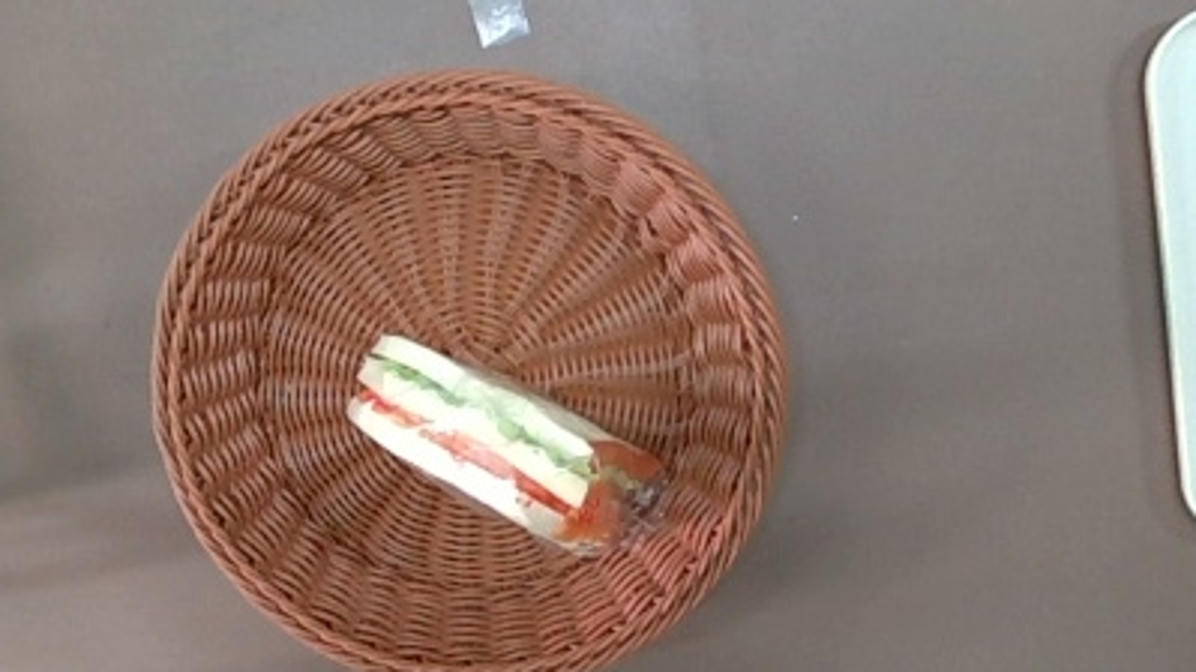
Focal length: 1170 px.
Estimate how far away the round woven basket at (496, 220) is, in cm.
54.3
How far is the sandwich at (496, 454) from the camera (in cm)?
50.0
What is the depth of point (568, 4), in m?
0.56
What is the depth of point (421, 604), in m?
0.59
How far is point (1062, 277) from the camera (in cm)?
57.5
